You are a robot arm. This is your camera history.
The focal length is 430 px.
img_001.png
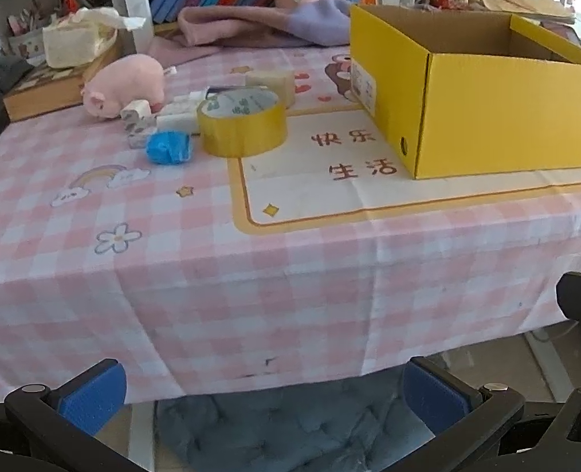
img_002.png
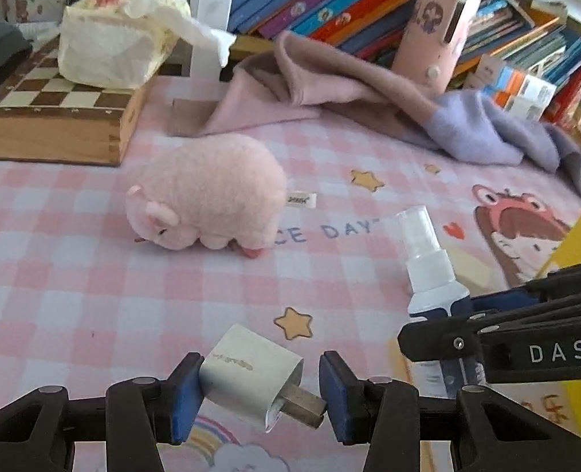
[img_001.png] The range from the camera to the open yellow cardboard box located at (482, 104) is 323mm.
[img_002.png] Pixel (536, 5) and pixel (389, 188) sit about 526mm from each other.
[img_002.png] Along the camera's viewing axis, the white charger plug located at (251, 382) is 126mm out.
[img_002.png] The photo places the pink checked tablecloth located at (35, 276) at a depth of 247mm.
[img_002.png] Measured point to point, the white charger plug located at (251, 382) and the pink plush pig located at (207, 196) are 158mm apart.
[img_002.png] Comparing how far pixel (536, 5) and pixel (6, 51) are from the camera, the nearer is pixel (6, 51).
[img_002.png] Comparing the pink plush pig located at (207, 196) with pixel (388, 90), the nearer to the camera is the pink plush pig located at (207, 196).
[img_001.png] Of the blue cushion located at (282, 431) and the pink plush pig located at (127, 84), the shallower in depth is the pink plush pig.
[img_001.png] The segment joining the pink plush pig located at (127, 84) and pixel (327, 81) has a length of 264mm.
